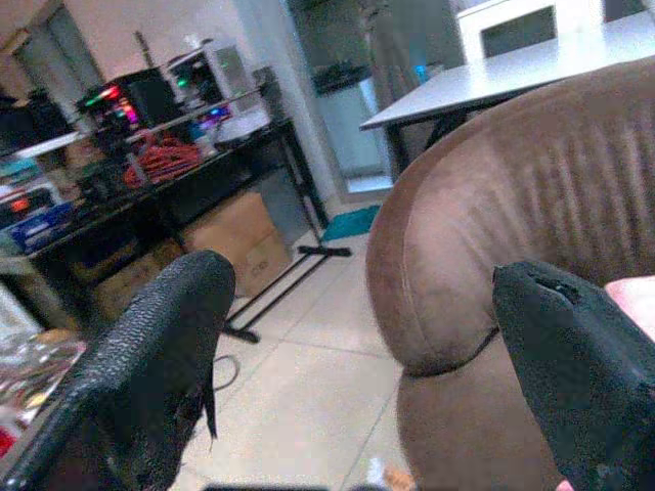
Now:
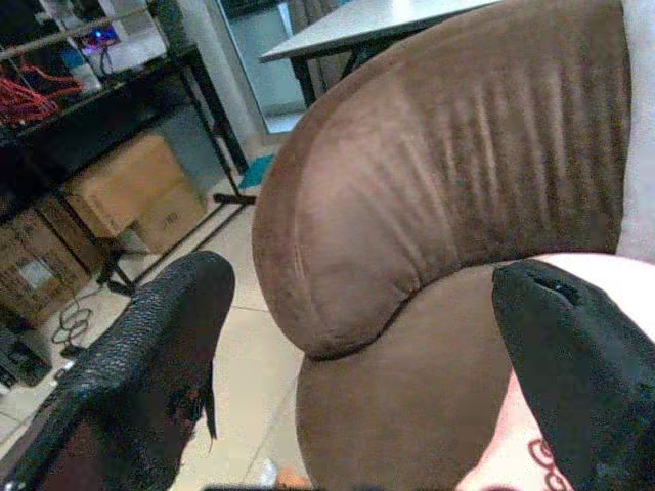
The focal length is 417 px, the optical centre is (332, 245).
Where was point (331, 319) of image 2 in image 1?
[432, 337]
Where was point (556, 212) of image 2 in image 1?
[639, 251]
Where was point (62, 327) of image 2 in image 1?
hidden
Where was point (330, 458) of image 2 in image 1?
[434, 456]
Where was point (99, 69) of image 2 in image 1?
[214, 139]
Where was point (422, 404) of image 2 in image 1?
[518, 412]
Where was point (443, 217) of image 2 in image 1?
[530, 255]
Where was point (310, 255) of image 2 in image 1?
[417, 279]
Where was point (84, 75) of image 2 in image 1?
[204, 143]
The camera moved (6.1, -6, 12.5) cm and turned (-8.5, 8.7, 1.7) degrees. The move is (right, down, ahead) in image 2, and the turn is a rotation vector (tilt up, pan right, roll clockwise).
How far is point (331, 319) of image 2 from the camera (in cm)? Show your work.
Match in image 1: (432, 337)
Lens distortion: small
Without the rotation = (432, 337) rotated by (8.5, -8.7, -1.7) degrees = (367, 270)
Parallax in y = 270 - 319 = -49 px
Pixels from centre = 270 - 245 = 25 px
Depth = (focal length · move down - pixels from centre · move ahead) / parallax = (417 · (-6) - 25 · 12.5) / (-49) = (-2502 - 312.5) / (-49) = -2814.5 / (-49) = 57.4 cm
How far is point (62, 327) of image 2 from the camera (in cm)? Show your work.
Match in image 1: hidden, so can't triangulate
Estimated depth ≈ 158.6 cm
